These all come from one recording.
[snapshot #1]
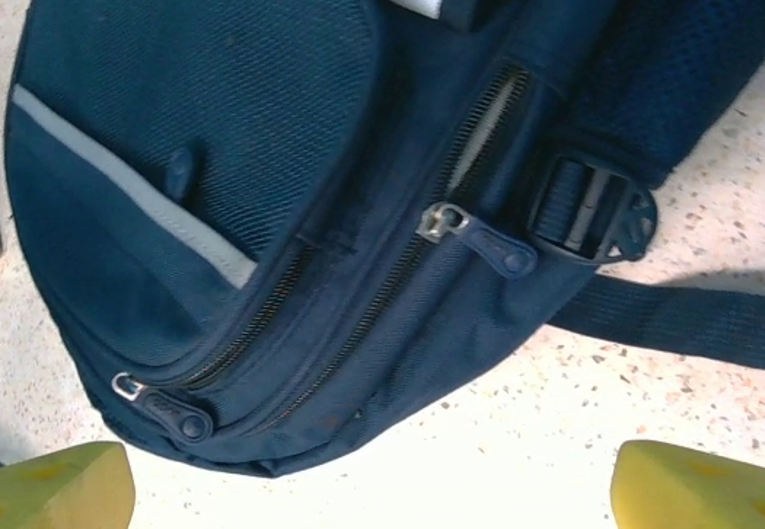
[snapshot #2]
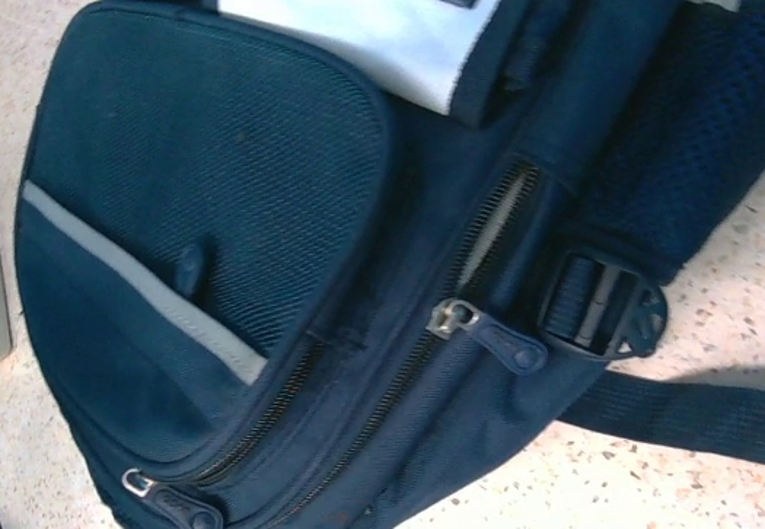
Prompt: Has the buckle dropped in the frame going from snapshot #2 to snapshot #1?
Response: No.

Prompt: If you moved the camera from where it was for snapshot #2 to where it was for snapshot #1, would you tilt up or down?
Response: Down.

